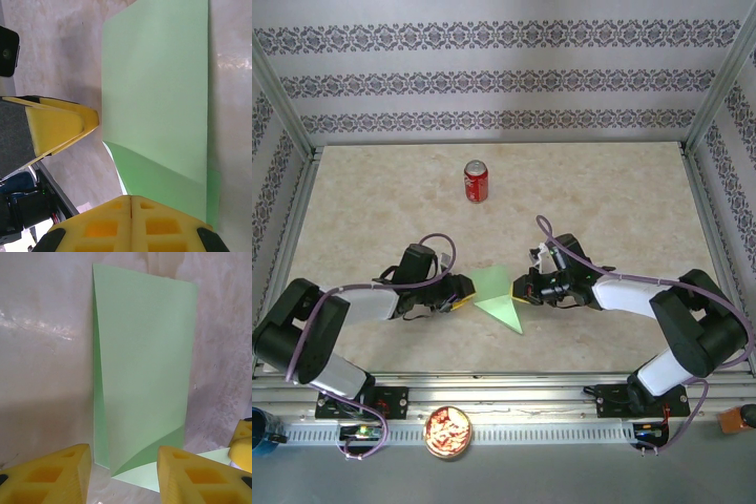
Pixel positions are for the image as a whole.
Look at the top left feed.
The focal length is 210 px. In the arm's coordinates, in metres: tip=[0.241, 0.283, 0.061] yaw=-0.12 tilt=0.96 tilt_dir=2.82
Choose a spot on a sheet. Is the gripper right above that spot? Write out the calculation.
Sheet: pixel (160, 94)
Where the gripper would land: (197, 174)
Offset right in the image ≈ -0.032 m
Offset up in the image ≈ 0.042 m
Image right, in the arm's axes = (cos(yaw), sin(yaw)) = (cos(-0.12), sin(-0.12)) = (0.993, -0.120)
Image up, in the arm's axes = (-sin(yaw), cos(yaw)) = (0.120, 0.993)
Move = offset right × image right + offset up × image up = -0.032 × (0.993, -0.120) + 0.042 × (0.120, 0.993) = (-0.027, 0.046) m
Goal = tip + move = (0.241, 0.283) + (-0.027, 0.046) = (0.214, 0.329) m
Distance to move = √((-0.027)² + 0.046²) = 0.053 m
Lined up (within 0.02 m)? 0.053 ≥ 0.02, so no
